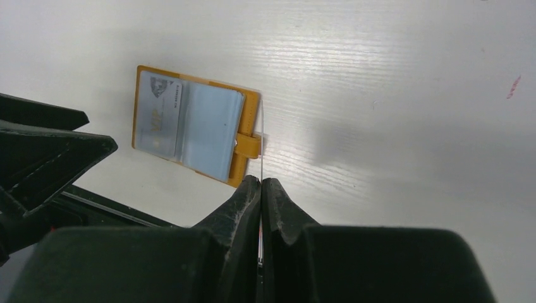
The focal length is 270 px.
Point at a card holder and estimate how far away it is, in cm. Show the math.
Location: (194, 112)
Endpoints: (185, 166), (205, 80)
Span in pixels = sqrt((205 - 185)**2 + (166 - 80)**2) = 88 px
True span ~ 9.9 cm
Distance from the camera = focal length * true span / span in pixels = 270 * 9.9 / 88 = 30.4 cm
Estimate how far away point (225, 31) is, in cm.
27.6
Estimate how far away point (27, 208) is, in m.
0.194
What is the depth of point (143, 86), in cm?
31.6
